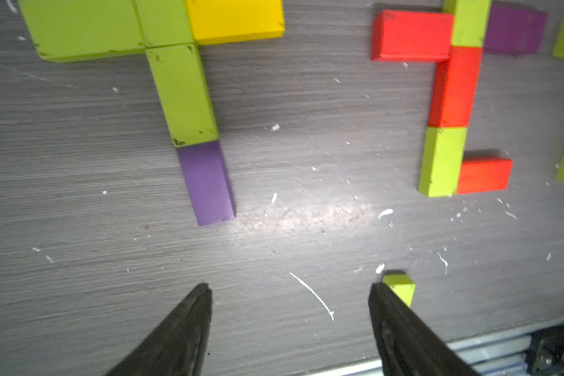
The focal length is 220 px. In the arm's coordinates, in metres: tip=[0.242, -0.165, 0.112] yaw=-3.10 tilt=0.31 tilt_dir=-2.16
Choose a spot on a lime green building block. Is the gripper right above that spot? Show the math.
Lime green building block: pixel (174, 61)
Where the gripper would land: (266, 209)
Offset right in the image: about -0.059 m
Offset up in the image: about 0.109 m
Image right, in the arm's axes = (cos(yaw), sin(yaw)) = (cos(-3.10), sin(-3.10)) = (-0.999, -0.042)
Image up, in the arm's axes = (-sin(yaw), cos(yaw)) = (0.042, -0.999)
Move = offset right * image right + offset up * image up = -0.059 * (-0.999, -0.042) + 0.109 * (0.042, -0.999) = (0.064, -0.106) m
New position = tip + move = (0.242, -0.165) + (0.064, -0.106) = (0.306, -0.271) m
Distance to move = sqrt(0.064^2 + (-0.106)^2) = 0.124 m
Lined up (within 0.02 m)? 0.124 >= 0.02, so no
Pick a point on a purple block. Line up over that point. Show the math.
Purple block: pixel (202, 162)
Where the gripper would land: (266, 209)
Offset right in the image: about -0.047 m
Offset up in the image: about 0.044 m
Image right, in the arm's axes = (cos(yaw), sin(yaw)) = (cos(-3.10), sin(-3.10)) = (-0.999, -0.042)
Image up, in the arm's axes = (-sin(yaw), cos(yaw)) = (0.042, -0.999)
Move = offset right * image right + offset up * image up = -0.047 * (-0.999, -0.042) + 0.044 * (0.042, -0.999) = (0.049, -0.042) m
New position = tip + move = (0.242, -0.165) + (0.049, -0.042) = (0.291, -0.207) m
Distance to move = sqrt(0.049^2 + (-0.042)^2) = 0.065 m
Lined up to begin with (within 0.02 m)? 0.065 >= 0.02, so no
